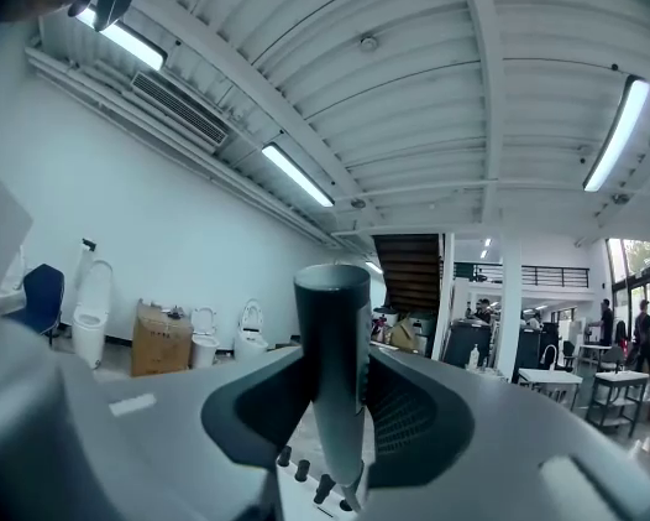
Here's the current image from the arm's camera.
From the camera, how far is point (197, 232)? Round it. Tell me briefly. 8 feet.
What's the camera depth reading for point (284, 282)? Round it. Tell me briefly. I'd say 12 feet.
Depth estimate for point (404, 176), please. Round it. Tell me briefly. 7 feet or so.
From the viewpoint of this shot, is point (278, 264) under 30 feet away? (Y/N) Y
